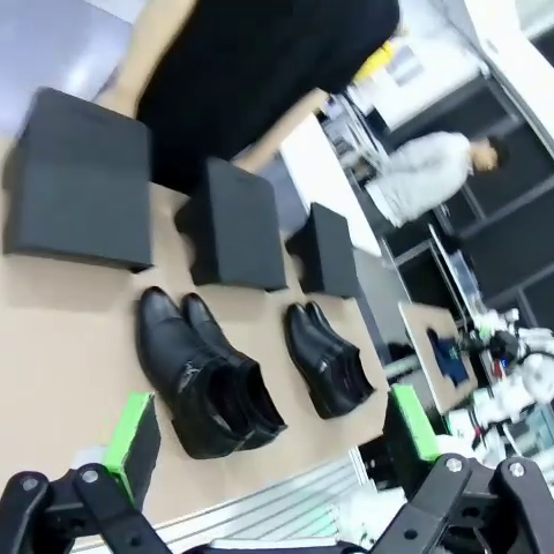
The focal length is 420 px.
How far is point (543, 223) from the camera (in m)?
4.270
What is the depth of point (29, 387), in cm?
42.2
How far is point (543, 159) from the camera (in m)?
4.228
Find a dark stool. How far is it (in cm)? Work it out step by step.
Position in the image: (230, 216)
Edge pixels: (217, 160), (235, 284)
Apparent size = √((235 - 217)² + (284 - 160)²) = 125 px
Real size ≈ 23.9 cm
Distance from the camera = focal length · real size / apparent size = 420 · 23.9 / 125 = 80.3 cm
